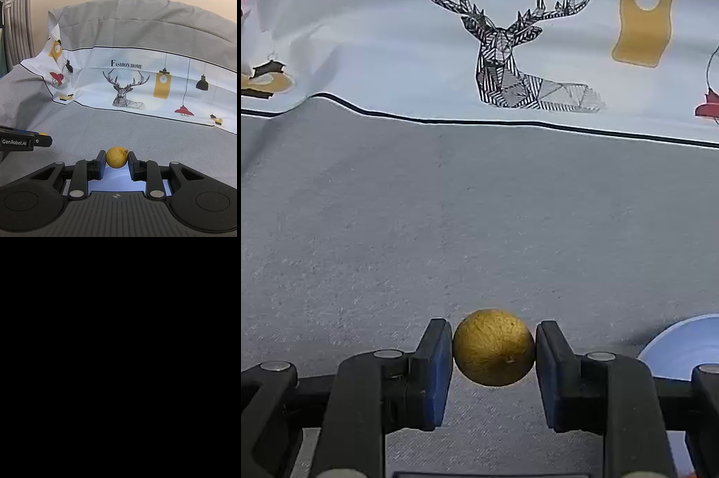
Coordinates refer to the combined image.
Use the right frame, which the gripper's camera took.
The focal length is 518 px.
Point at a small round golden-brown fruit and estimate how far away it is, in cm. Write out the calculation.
Pixel: (495, 350)
Edge pixels: (494, 309), (494, 387)
Apparent size = 387 − 309 = 78 px
Actual size ≈ 2.3 cm
Depth = focal length × actual size ÷ apparent size = 518 × 2.3 ÷ 78 = 15.3 cm
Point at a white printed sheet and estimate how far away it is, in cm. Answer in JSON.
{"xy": [545, 34], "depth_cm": 51.1}
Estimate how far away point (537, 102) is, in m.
0.478
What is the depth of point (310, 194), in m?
0.339
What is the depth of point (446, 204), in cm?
36.8
